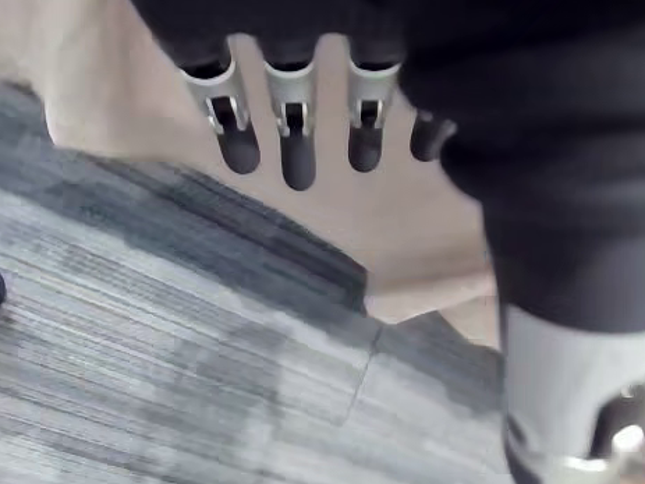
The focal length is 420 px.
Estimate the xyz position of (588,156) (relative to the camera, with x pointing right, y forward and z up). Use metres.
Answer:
(0.032, 0.052, 0.010)

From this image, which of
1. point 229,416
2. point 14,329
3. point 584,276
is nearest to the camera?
point 584,276

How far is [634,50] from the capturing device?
4.4cm

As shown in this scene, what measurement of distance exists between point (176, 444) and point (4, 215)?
1.120 ft

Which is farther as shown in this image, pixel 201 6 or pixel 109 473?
pixel 109 473

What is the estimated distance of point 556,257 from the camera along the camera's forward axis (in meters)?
0.062

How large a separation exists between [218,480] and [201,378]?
0.457 feet

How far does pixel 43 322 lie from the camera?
0.483 metres

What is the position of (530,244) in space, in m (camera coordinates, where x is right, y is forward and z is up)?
(0.031, 0.064, 0.000)

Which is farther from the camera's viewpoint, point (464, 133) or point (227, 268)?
point (227, 268)

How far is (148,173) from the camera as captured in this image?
0.546m

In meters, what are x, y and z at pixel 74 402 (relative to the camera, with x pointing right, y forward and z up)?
(-0.289, 0.490, -0.187)

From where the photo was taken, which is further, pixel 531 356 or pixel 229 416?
pixel 229 416

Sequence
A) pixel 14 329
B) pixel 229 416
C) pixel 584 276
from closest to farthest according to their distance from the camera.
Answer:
1. pixel 584 276
2. pixel 14 329
3. pixel 229 416

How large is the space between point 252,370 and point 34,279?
292mm

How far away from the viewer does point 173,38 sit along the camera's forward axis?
8.9cm

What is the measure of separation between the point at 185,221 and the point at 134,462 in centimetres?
30.5

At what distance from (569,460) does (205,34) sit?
10.4cm

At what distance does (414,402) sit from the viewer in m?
0.720

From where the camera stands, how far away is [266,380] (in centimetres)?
60.3

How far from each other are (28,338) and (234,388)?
253 mm

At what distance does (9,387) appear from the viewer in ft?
1.523

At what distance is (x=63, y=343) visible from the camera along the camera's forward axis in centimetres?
49.0
